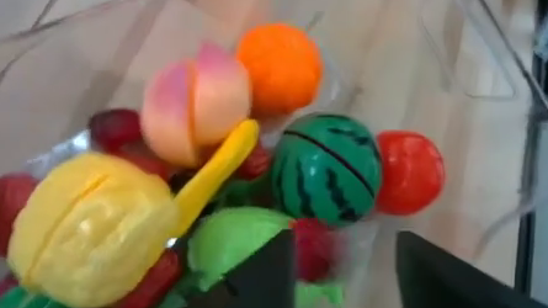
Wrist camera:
Question: The red ball at pixel (410, 171): left or right of the hand?
[A] left
[B] right
Answer: [B] right

Question: How far does the hand need to go straight ahead to be even with the orange ball at pixel (280, 67)?
[A] 18 centimeters
[B] 12 centimeters
Answer: [B] 12 centimeters

Question: How far does the orange ball at pixel (280, 67) sit to either side of the jaws?
[A] 3 centimeters to the left
[B] 3 centimeters to the right
Answer: [A] 3 centimeters to the left

Question: Along the approach vector, what's the offset from the TCP to the red ball at pixel (410, 171)?
[A] 12 centimeters
[B] 7 centimeters
Answer: [A] 12 centimeters

Question: My camera shows the orange ball at pixel (280, 67); should I move up or down in this frame to point straight at it?
[A] up
[B] down
Answer: [A] up

Question: What is the separation between the fingertips and the striped melon ball at pixel (333, 171)?
[A] 8 centimeters
[B] 5 centimeters
Answer: [A] 8 centimeters

